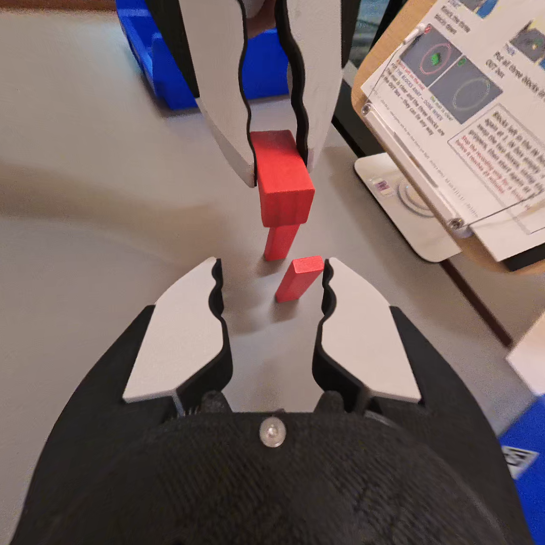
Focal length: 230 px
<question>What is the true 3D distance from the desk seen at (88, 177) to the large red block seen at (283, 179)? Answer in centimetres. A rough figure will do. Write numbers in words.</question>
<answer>Thirty-three centimetres.</answer>
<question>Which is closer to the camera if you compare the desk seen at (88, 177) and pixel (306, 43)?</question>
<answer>Pixel (306, 43).</answer>
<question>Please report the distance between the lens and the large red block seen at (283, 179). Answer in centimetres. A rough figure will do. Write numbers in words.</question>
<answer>Thirteen centimetres.</answer>
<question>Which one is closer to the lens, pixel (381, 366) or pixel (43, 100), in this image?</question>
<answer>Pixel (381, 366).</answer>
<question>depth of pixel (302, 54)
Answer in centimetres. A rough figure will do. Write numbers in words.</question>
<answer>Eleven centimetres.</answer>
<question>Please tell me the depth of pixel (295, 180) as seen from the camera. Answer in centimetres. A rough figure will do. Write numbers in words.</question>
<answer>Thirteen centimetres.</answer>
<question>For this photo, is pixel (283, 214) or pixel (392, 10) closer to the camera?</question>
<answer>Pixel (283, 214).</answer>
